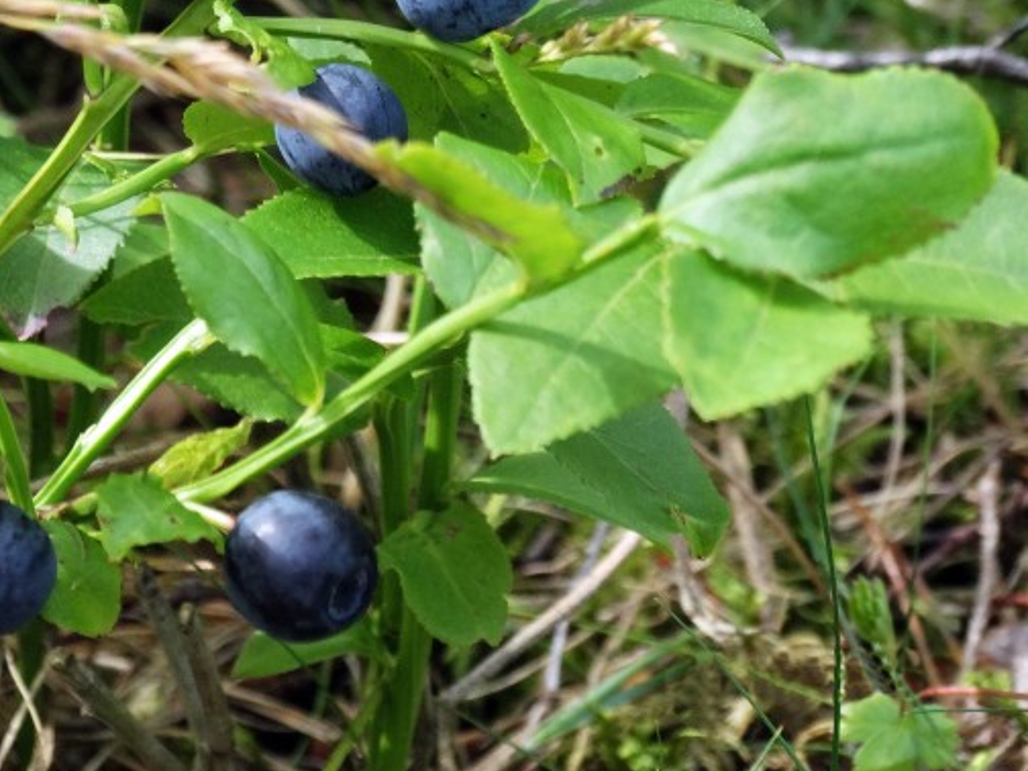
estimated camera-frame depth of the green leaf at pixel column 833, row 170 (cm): 12.2
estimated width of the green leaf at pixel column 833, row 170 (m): 0.009
